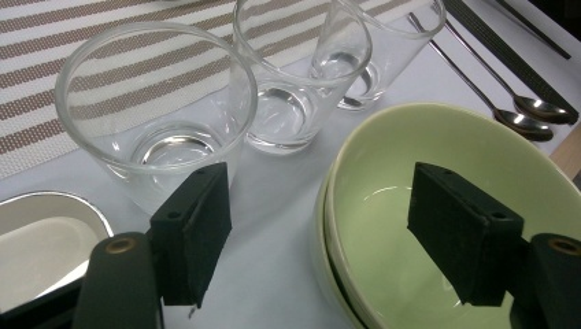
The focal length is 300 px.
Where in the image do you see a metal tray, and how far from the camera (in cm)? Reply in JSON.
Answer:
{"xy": [41, 226], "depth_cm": 15.2}

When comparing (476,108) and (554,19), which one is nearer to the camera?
(476,108)

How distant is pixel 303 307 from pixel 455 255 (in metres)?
0.116

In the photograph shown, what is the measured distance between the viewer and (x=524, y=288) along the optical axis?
6.6 cm

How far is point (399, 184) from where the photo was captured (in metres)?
0.183

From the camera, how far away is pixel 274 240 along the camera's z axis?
18.6 centimetres

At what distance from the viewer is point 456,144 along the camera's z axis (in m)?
0.163

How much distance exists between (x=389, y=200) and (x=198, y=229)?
13.7 centimetres

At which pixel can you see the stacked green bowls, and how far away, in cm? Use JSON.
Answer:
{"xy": [385, 211], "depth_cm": 18.0}

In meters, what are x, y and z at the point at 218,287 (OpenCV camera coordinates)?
(-0.040, 0.069, 0.167)

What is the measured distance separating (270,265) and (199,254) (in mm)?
111

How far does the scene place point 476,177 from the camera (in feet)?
0.551

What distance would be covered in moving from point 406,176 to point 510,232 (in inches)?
4.55

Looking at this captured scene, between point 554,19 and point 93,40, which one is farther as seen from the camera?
point 554,19

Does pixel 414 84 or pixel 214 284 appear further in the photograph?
pixel 414 84

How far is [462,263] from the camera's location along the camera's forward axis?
0.077 meters

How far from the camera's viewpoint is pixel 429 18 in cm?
20.2

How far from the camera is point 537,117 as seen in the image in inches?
11.42

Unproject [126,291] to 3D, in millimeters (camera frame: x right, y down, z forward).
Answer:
(-29, 23, 53)
